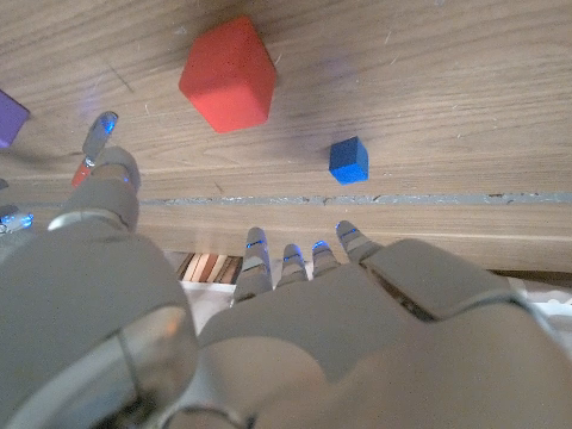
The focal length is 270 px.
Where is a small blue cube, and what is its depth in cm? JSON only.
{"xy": [349, 160], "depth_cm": 21.5}
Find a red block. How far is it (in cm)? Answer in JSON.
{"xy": [228, 73], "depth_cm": 13.7}
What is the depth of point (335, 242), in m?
0.44
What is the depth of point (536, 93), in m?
0.16
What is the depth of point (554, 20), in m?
0.13
